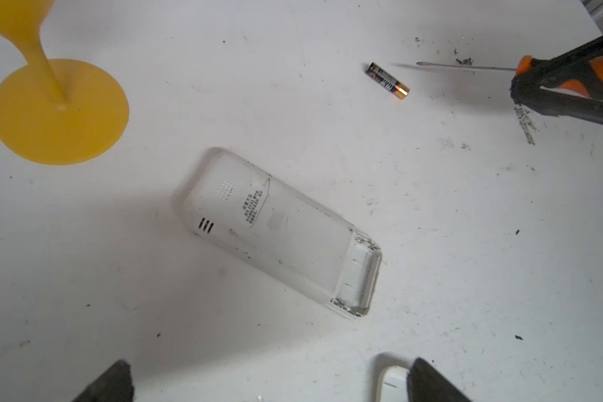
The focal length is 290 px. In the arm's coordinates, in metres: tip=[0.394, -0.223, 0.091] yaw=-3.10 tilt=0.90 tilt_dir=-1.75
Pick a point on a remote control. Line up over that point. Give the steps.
Remote control: pixel (282, 232)
Spot straight below the gripper: (228, 359)
Gap right in the image ≈ 0.028 m
Gap up in the image ≈ 0.067 m
Image right, in the arm's axes = (cos(yaw), sin(yaw)) = (cos(-3.10), sin(-3.10)) = (-0.999, -0.042)
Image up, in the arm's axes = (-sin(yaw), cos(yaw)) = (0.042, -0.999)
Move = gap right · image right + gap up · image up = 0.028 · (-0.999, -0.042) + 0.067 · (0.042, -0.999) = (-0.025, -0.068) m
Goal = tip + move = (0.394, -0.223) + (-0.025, -0.068) = (0.369, -0.291) m
Length of the move = √((-0.025)² + (-0.068)²) = 0.072 m
Lined up before the move (within 0.02 m)? 0.072 ≥ 0.02, so no
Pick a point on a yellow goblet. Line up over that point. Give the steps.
Yellow goblet: pixel (60, 111)
Spot straight below the gripper: (228, 359)
Gap right in the image ≈ -0.113 m
Gap up in the image ≈ 0.132 m
Image right, in the arm's axes = (cos(yaw), sin(yaw)) = (cos(-3.10), sin(-3.10)) = (-0.999, -0.042)
Image up, in the arm's axes = (-sin(yaw), cos(yaw)) = (0.042, -0.999)
Move = gap right · image right + gap up · image up = -0.113 · (-0.999, -0.042) + 0.132 · (0.042, -0.999) = (0.118, -0.127) m
Goal = tip + move = (0.394, -0.223) + (0.118, -0.127) = (0.512, -0.350) m
Length of the move = √(0.118² + (-0.127)²) = 0.173 m
Lined up before the move (within 0.02 m)? 0.173 ≥ 0.02, so no
